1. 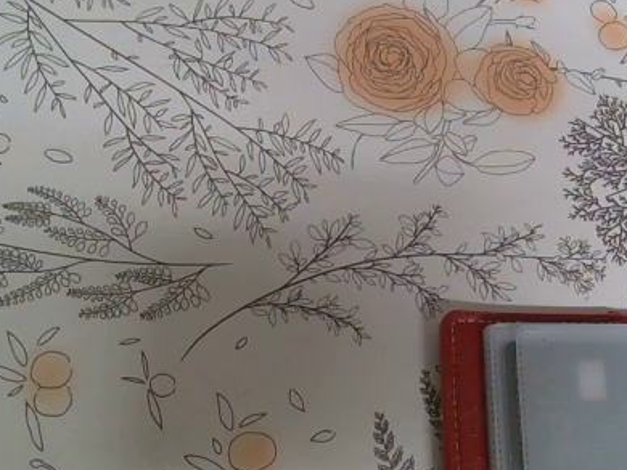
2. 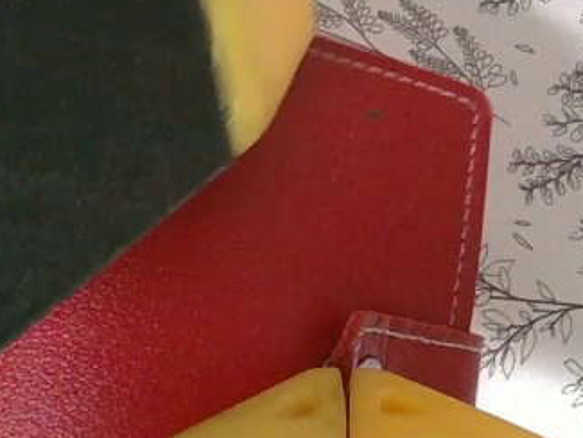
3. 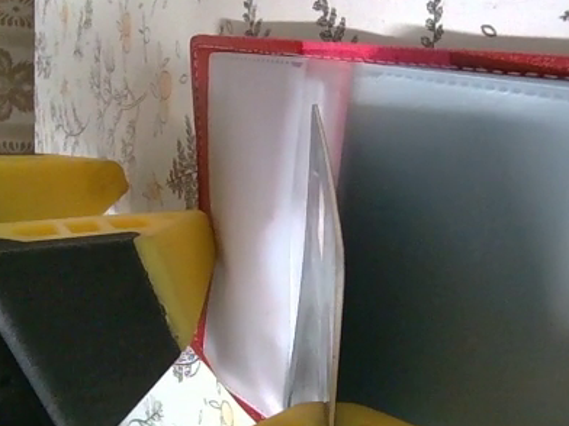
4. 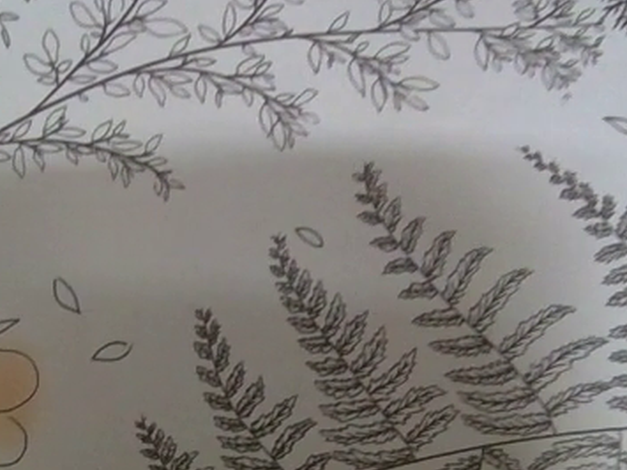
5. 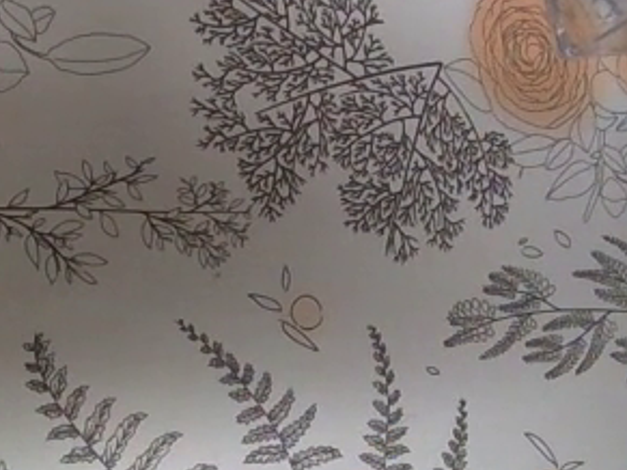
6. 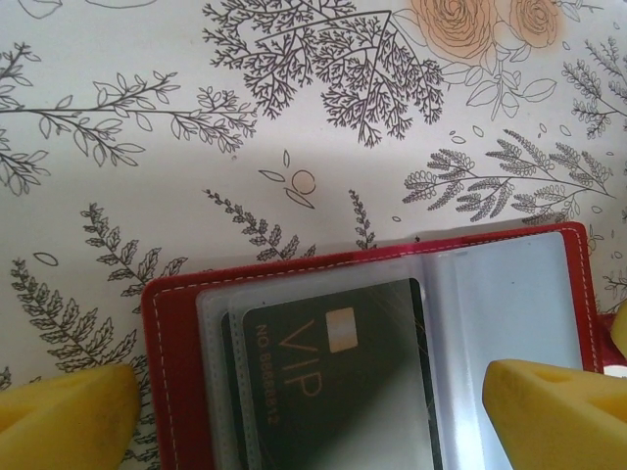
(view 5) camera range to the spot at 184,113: 0.168 meters
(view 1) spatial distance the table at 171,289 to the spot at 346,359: 0.053 meters
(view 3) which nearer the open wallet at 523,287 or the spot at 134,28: the open wallet at 523,287
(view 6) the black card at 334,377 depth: 0.103 meters
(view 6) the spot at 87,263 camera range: 0.092 meters
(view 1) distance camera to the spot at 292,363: 0.176 meters
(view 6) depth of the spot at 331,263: 0.111 meters
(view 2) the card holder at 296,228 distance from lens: 0.102 meters
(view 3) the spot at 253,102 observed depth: 0.146 meters
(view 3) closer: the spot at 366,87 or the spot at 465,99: the spot at 465,99
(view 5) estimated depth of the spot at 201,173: 0.169 meters
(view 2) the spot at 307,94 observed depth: 0.098 meters
